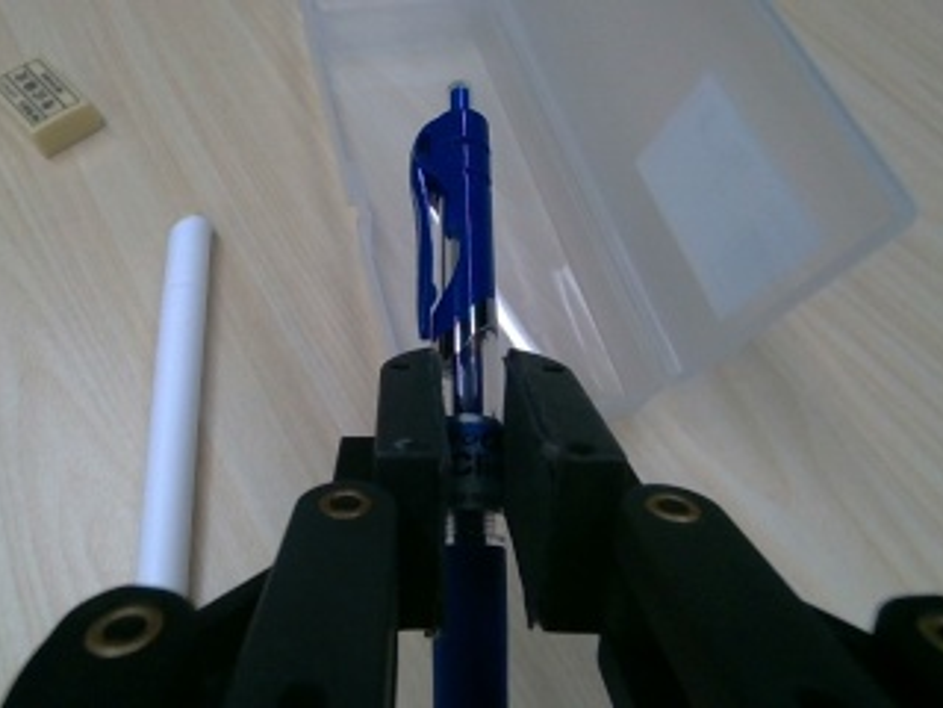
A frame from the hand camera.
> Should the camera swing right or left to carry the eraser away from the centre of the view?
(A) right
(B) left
A
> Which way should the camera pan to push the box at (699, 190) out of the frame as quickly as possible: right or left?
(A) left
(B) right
A
